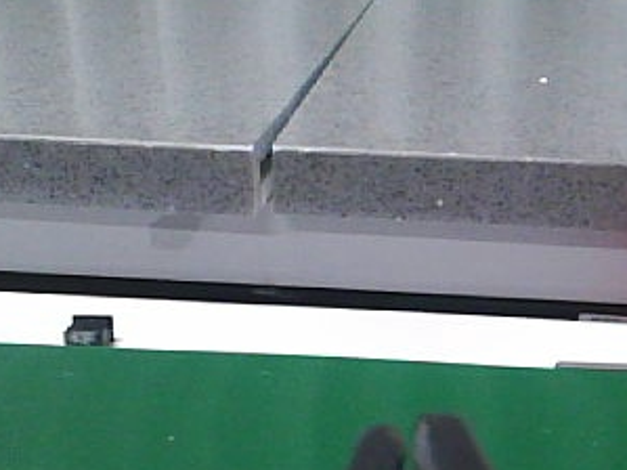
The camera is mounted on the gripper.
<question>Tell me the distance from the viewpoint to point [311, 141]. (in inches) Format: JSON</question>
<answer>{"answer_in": 21.6}</answer>
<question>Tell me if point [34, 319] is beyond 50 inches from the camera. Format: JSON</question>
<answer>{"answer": false}</answer>
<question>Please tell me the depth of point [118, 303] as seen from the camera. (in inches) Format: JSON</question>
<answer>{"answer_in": 23.2}</answer>
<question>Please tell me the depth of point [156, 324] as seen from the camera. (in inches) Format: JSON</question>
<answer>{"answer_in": 22.3}</answer>
